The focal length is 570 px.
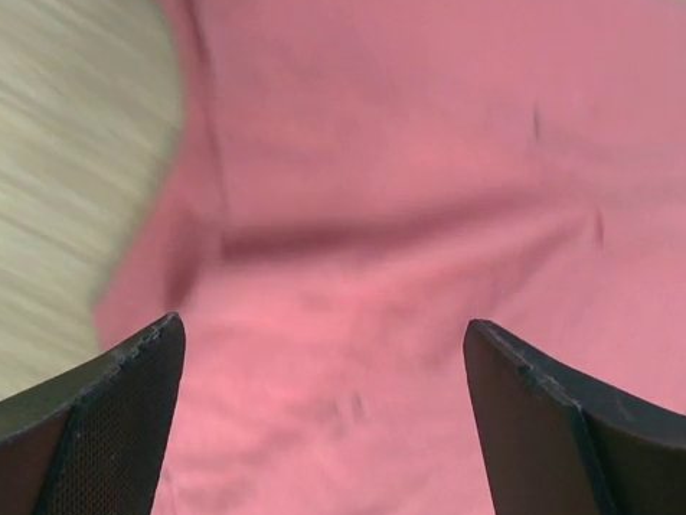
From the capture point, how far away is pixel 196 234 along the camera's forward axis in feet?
0.880

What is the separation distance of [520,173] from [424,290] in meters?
0.079

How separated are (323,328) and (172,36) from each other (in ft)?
0.507

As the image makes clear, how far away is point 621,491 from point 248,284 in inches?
8.82

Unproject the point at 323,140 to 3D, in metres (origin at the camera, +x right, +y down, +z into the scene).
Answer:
(-0.009, -0.056, 0.270)

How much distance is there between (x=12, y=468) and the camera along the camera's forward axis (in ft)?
0.222

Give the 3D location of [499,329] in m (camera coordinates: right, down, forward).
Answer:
(0.038, 0.018, 0.138)

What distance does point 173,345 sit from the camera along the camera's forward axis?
139mm

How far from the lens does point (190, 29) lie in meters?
0.248

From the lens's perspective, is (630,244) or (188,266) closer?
(188,266)

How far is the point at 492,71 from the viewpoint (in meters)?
0.278

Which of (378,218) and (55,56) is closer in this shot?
(55,56)

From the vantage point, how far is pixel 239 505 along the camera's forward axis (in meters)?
0.310

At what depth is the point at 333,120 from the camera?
0.269 meters

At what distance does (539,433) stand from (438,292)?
20.3 centimetres

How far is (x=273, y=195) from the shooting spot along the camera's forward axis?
0.272 m

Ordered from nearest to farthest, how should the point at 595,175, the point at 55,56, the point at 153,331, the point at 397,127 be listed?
the point at 153,331 → the point at 55,56 → the point at 397,127 → the point at 595,175

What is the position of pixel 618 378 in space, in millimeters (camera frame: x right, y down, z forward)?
(166, 73, 338)

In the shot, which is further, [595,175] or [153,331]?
[595,175]

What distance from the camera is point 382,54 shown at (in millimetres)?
266

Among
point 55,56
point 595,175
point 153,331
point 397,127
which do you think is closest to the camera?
point 153,331

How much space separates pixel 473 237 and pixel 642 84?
119 mm

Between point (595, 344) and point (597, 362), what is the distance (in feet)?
0.041
